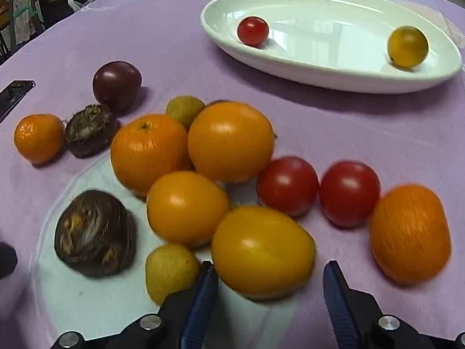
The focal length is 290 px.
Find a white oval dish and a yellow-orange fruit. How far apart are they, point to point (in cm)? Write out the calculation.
White oval dish: at (344, 75), depth ~ 16.0 cm
Yellow-orange fruit: at (263, 251), depth ~ 10.2 cm
Gap in the image plane ~ 10.5 cm
Depth gap = 16.0 - 10.2 = 5.8 cm
Total distance = sqrt(gap in the image plane**2 + depth gap**2) = sqrt(10.5**2 + 5.8**2) = 12.0 cm
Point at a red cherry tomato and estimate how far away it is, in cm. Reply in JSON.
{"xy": [252, 31], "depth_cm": 21.4}
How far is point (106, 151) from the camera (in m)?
0.170
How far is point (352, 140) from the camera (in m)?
0.174
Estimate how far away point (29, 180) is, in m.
0.155
